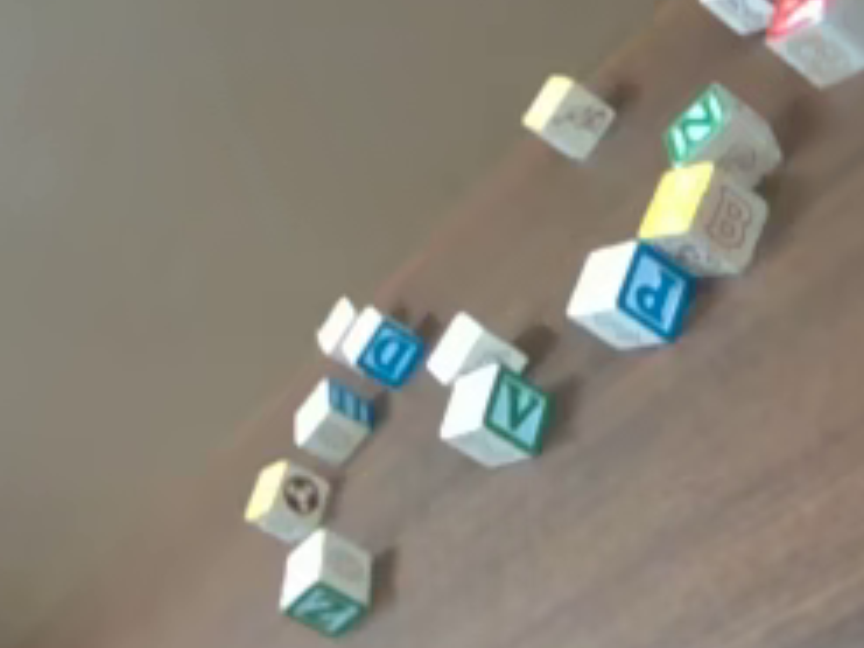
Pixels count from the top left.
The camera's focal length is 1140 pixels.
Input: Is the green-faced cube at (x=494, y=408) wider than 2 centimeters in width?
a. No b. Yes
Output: b
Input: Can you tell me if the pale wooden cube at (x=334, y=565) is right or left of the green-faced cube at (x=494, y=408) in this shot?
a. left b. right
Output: a
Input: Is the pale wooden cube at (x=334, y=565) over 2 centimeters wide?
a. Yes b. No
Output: a
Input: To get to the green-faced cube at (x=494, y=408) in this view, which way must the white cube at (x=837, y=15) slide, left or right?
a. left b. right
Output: a
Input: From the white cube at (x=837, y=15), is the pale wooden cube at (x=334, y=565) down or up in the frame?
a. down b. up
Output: a
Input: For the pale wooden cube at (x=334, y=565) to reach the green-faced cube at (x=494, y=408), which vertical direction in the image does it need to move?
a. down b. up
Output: b
